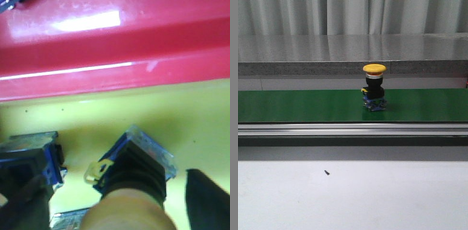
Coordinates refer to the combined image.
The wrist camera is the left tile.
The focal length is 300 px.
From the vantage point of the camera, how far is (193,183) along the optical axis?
0.345 feet

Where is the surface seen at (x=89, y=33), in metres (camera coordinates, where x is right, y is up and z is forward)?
(-0.014, 0.044, 0.159)

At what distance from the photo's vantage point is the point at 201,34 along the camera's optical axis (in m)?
0.139

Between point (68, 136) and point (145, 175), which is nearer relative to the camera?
point (145, 175)

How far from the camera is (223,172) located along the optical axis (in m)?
0.177

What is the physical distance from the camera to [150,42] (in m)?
0.142

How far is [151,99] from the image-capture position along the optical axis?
0.168 m

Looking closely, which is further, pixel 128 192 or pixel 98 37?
pixel 98 37

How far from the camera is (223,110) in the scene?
0.541ft

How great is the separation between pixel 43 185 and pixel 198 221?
5.5 cm

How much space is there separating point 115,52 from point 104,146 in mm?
64

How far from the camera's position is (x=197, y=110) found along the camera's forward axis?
0.167m

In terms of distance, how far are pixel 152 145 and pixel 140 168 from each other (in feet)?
0.102

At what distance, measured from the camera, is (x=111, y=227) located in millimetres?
107

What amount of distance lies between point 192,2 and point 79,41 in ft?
0.198

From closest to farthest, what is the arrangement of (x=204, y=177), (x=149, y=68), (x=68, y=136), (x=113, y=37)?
1. (x=204, y=177)
2. (x=149, y=68)
3. (x=113, y=37)
4. (x=68, y=136)

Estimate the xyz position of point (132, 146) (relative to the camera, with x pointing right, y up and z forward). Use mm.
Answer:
(9, -16, 148)
